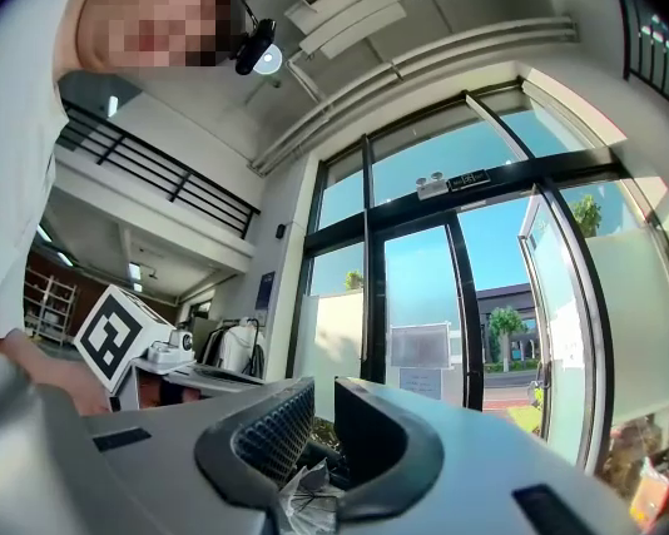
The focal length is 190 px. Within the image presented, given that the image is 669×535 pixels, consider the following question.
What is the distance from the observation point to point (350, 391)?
91 millimetres

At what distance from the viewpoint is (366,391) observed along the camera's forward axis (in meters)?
0.088

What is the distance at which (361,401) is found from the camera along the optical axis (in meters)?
0.080

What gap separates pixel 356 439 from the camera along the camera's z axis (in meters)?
0.076

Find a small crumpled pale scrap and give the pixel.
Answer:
(302, 499)

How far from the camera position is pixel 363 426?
0.241 ft
